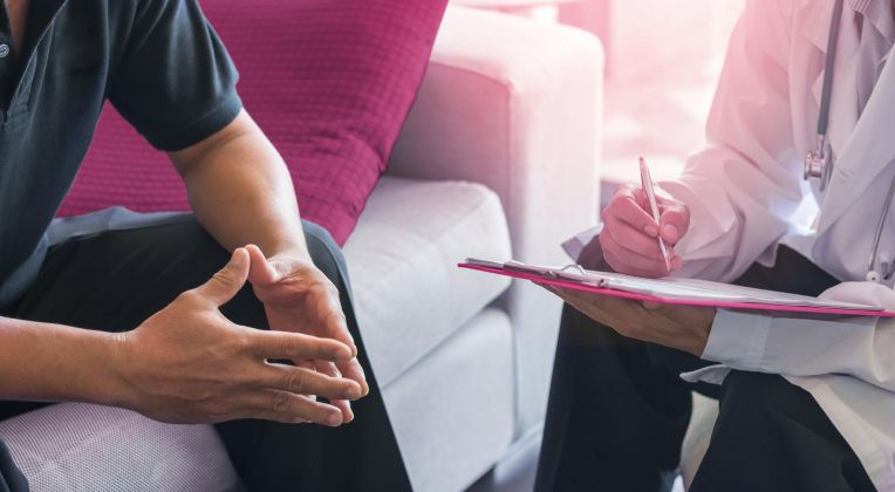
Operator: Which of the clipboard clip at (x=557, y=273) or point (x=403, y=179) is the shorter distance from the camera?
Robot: the clipboard clip at (x=557, y=273)
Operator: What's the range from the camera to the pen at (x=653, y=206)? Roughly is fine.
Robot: about 1.4 m
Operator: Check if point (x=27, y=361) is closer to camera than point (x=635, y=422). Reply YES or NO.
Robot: YES
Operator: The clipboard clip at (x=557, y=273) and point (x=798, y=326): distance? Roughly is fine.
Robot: about 0.2 m
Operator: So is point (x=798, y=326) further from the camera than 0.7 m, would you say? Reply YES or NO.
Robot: YES
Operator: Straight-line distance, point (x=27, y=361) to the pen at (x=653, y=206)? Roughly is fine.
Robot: about 0.5 m
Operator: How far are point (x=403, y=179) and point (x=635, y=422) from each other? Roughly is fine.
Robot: about 0.5 m
